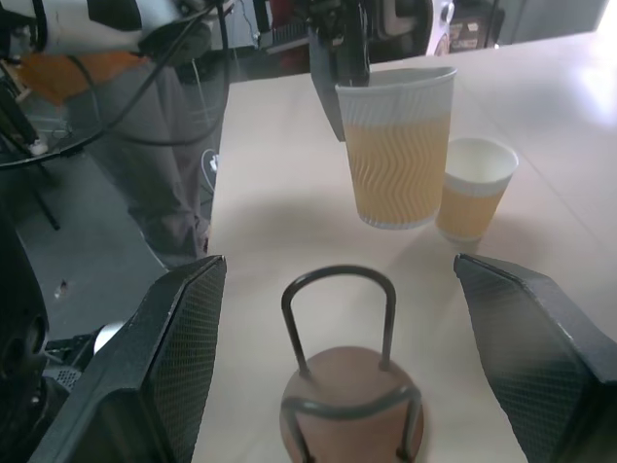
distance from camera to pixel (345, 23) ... 22.1 centimeters
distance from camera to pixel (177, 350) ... 6.7 centimeters
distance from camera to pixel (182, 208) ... 116.2 centimeters
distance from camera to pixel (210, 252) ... 41.6 centimeters
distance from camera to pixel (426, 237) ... 39.7 centimeters
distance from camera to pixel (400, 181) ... 23.3 centimeters
